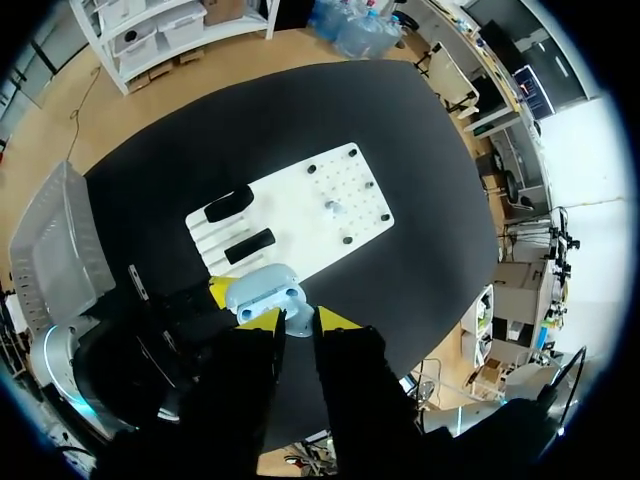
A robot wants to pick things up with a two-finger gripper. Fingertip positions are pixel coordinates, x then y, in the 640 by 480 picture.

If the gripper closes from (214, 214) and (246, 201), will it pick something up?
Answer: No

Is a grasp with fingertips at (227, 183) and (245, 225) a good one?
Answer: Yes

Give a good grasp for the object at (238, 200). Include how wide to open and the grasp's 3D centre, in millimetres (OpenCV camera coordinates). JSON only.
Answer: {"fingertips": [[223, 192], [237, 223]], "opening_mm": 48, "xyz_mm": [-103, -35, 270]}

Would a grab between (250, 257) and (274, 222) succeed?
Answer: No

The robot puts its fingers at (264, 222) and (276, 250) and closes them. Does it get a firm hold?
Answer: Yes

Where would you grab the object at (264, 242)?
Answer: [[248, 232], [262, 254]]

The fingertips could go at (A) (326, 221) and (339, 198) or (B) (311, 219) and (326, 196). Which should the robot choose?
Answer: A

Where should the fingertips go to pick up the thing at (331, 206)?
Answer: [[324, 217], [338, 200]]

